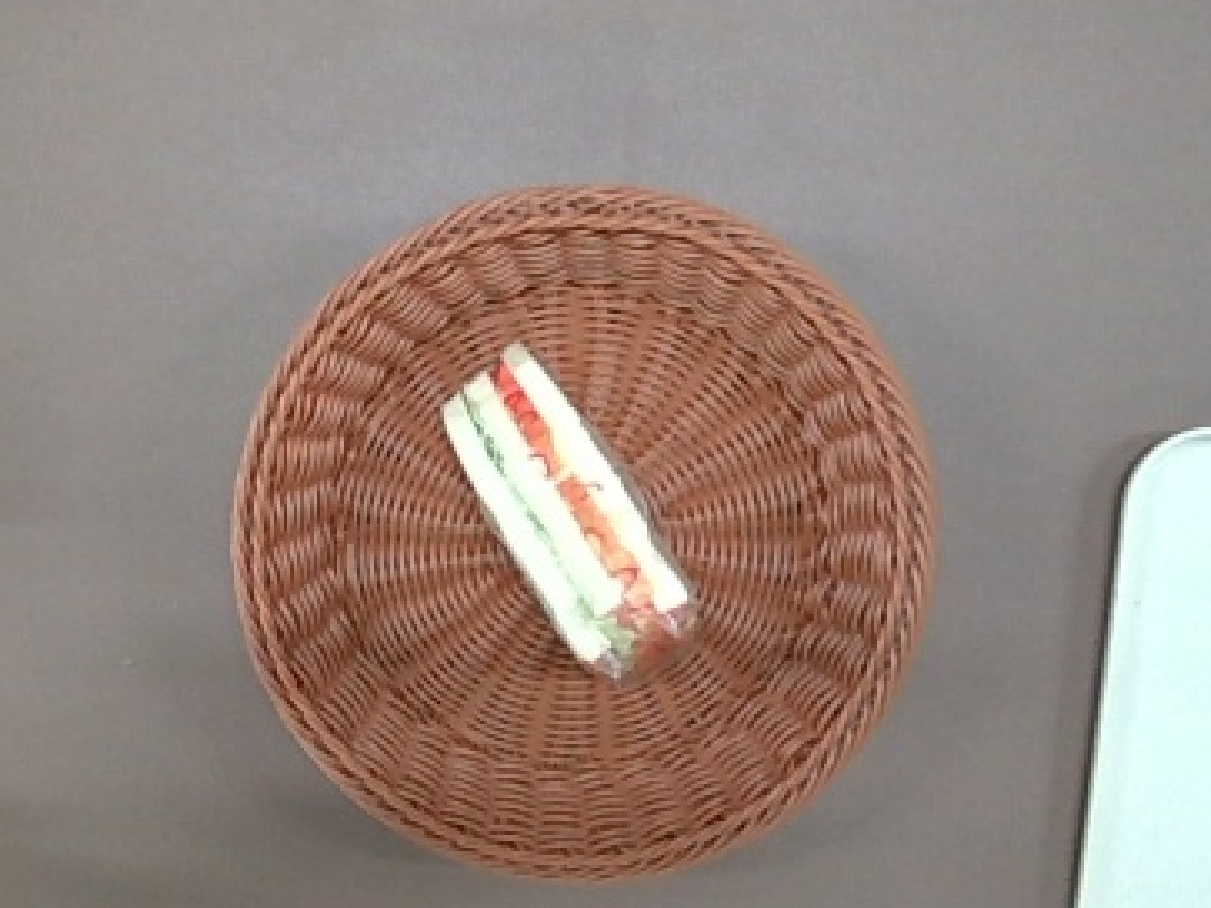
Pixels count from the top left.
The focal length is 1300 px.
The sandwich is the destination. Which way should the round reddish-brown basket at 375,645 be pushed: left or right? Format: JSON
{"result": "right"}

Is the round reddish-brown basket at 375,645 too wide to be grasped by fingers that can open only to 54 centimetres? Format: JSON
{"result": false}

